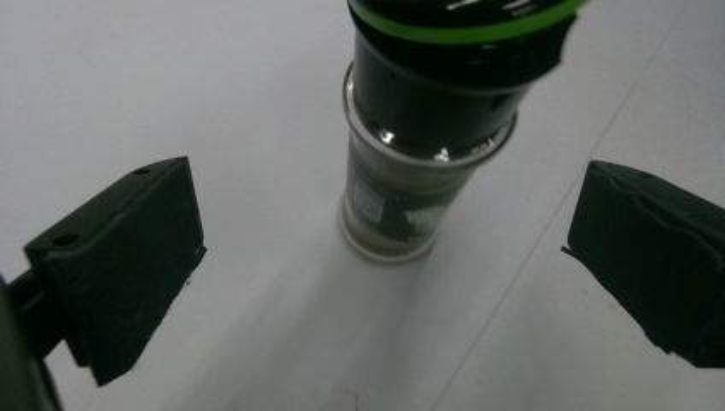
whats closer to the camera the jar at <419, 161> or pixel <204, 362> -> the jar at <419, 161>
Please compute the straight-line distance between the jar at <419, 161> and pixel <397, 168>. -> Around 7 millimetres.
What's the camera's distance to pixel <100, 23>? -> Looks like 195 millimetres.
Which is at a greater distance from the camera, pixel <397, 168> or pixel <616, 103>? -> Pixel <616, 103>, by depth.
As seen in the photo, which lies farther from the camera: pixel <312, 276> or pixel <288, 35>? -> Pixel <288, 35> is the farther one.
